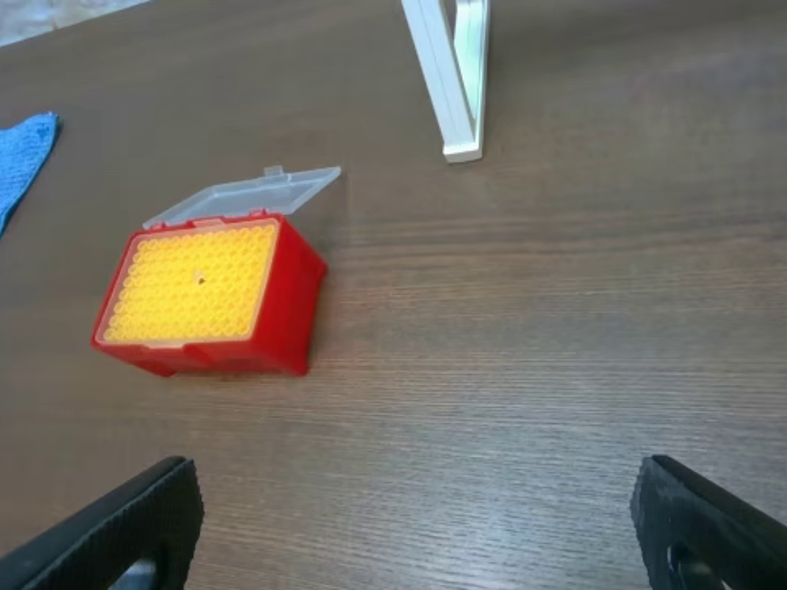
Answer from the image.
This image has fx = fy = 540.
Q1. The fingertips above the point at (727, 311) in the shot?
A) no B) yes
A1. A

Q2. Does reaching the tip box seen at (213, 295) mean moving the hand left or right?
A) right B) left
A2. B

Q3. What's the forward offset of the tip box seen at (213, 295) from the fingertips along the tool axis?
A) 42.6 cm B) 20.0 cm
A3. B

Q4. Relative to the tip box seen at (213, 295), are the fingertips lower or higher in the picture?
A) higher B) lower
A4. B

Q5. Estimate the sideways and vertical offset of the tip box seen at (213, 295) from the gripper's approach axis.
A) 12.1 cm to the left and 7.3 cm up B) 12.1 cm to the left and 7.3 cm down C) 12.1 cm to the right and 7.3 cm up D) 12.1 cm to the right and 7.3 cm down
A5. B

